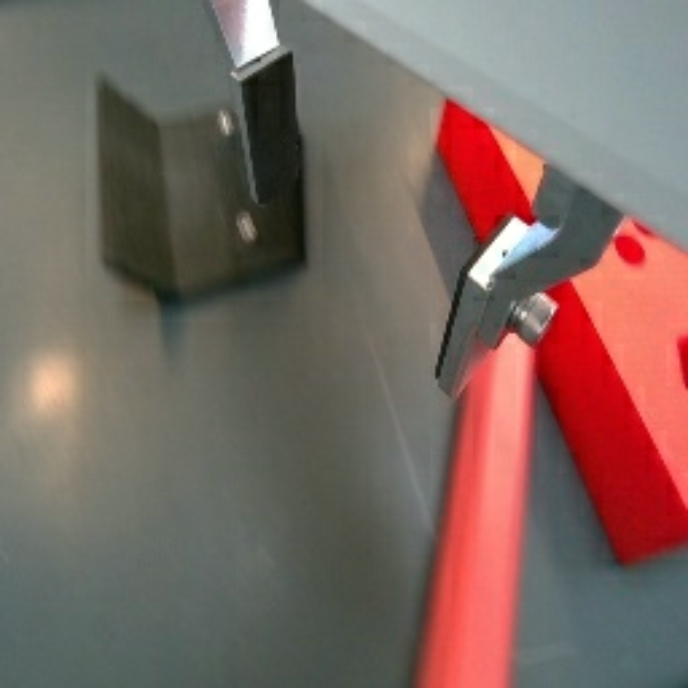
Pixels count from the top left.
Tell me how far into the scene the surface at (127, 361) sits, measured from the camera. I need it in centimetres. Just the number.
22.9
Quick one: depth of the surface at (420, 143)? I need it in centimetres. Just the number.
30.8
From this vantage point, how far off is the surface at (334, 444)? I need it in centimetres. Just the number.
21.6
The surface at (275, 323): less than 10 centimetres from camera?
No.
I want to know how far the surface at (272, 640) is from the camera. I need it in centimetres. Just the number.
18.0
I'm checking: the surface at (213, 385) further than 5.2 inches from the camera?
Yes.
